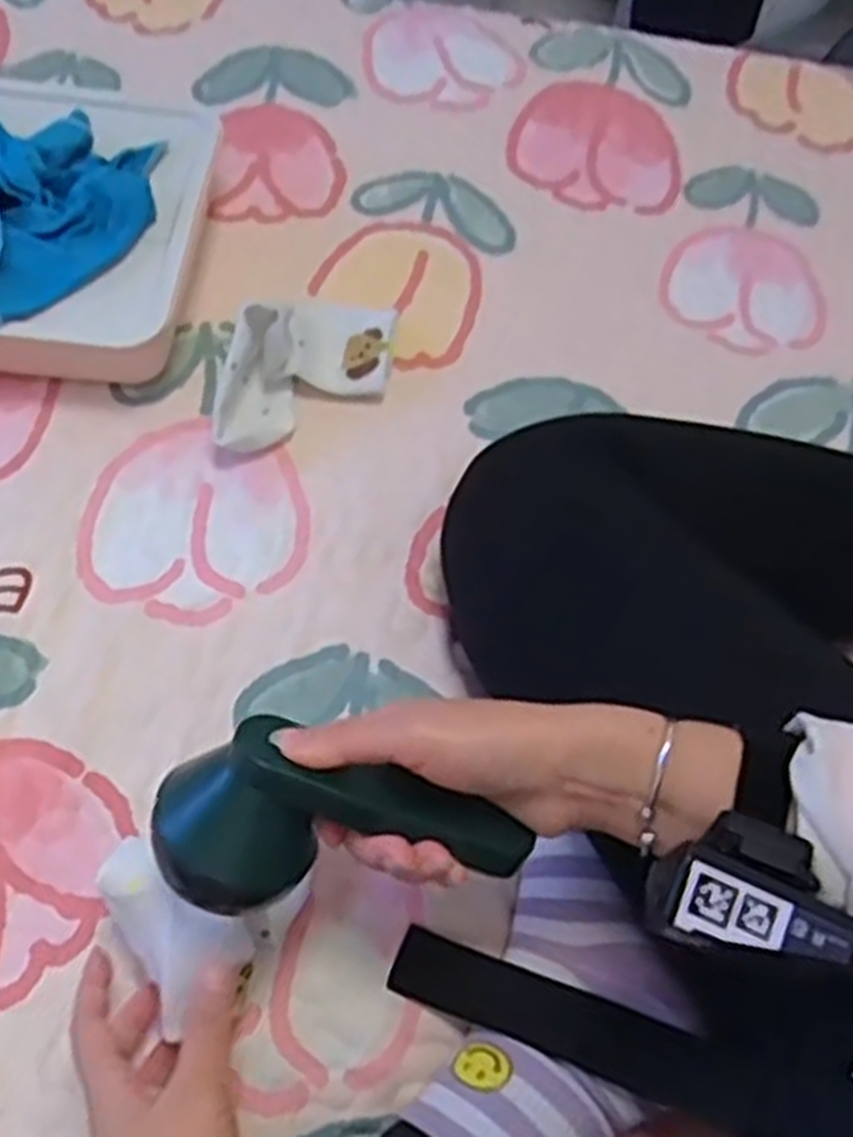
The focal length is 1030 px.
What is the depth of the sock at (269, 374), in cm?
68.0
